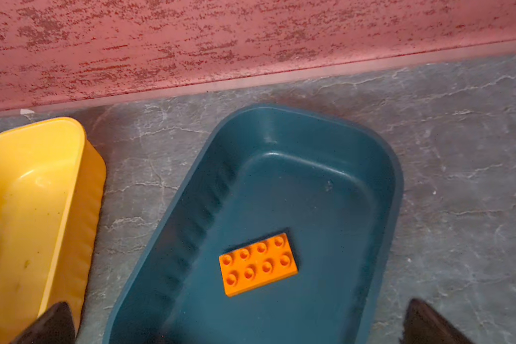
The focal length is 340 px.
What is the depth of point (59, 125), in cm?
38.6
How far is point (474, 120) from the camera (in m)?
0.319
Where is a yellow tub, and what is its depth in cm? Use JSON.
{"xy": [3, 261], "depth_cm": 37.4}
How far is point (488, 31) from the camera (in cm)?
37.1
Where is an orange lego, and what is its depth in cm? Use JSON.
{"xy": [256, 265], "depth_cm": 28.7}
